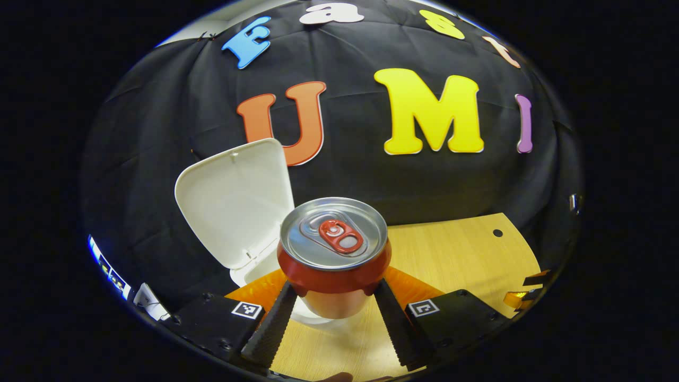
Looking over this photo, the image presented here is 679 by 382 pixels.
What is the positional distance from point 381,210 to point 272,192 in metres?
0.397

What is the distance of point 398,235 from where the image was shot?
0.602 meters

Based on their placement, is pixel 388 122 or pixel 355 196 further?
pixel 355 196

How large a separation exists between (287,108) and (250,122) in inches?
5.51

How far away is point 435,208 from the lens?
0.554 meters

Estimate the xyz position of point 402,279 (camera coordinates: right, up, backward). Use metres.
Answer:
(0.046, -0.069, -0.103)

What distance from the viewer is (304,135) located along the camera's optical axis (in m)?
0.455

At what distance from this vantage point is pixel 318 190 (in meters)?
0.532

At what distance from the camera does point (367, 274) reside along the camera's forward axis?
0.264ft

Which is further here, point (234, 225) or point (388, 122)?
point (388, 122)

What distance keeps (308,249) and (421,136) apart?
0.468 m

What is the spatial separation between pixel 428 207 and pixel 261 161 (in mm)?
559

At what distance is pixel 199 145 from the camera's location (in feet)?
1.574

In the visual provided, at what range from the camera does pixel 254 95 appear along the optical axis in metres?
0.407

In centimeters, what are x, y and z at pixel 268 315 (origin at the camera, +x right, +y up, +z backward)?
(-3.8, -7.3, -6.3)

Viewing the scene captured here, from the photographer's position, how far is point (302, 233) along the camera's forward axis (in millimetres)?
85

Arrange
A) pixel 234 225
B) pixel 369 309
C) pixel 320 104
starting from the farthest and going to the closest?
pixel 320 104
pixel 369 309
pixel 234 225
